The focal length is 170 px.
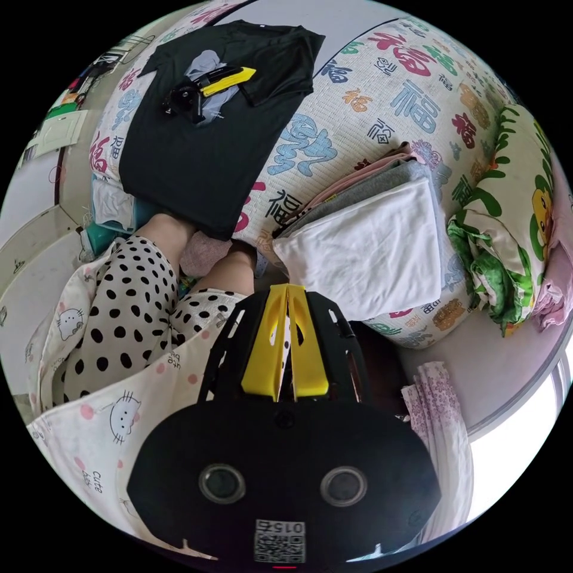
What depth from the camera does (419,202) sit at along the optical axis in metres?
0.27

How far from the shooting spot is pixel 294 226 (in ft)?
1.42

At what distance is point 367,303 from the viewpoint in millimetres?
434

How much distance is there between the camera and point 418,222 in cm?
29.2

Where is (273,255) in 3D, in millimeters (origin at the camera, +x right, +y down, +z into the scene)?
(-49, -131, 568)

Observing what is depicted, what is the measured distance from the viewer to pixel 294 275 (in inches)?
18.64

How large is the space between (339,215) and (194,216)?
0.45m

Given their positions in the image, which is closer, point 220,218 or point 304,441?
point 304,441

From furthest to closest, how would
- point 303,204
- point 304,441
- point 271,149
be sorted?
point 303,204 > point 271,149 > point 304,441

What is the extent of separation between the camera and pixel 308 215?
1.308ft

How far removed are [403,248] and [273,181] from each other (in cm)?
39.5

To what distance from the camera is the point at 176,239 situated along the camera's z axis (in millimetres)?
483

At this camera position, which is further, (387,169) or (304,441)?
(387,169)

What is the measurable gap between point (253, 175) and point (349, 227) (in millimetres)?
305

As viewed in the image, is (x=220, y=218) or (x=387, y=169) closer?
(x=387, y=169)

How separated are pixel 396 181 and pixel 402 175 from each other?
23 mm

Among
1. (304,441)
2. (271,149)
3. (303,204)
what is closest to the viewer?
(304,441)

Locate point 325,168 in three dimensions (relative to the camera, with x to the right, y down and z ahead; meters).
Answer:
(0.106, -0.347, 0.389)

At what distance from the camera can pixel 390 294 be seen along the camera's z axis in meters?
0.40

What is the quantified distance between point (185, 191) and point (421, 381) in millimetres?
1380

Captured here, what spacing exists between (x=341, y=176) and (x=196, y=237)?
1.08 meters

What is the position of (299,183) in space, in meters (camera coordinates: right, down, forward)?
(0.035, -0.316, 0.426)

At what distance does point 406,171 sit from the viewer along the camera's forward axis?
0.861 ft
